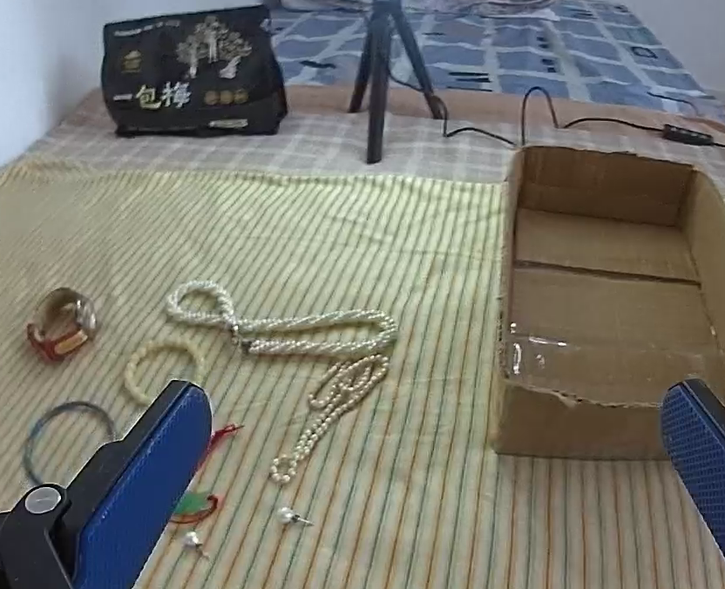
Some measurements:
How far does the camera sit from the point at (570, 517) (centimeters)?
24.6cm
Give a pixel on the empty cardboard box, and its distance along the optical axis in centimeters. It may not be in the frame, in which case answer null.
(622, 312), 34.5cm
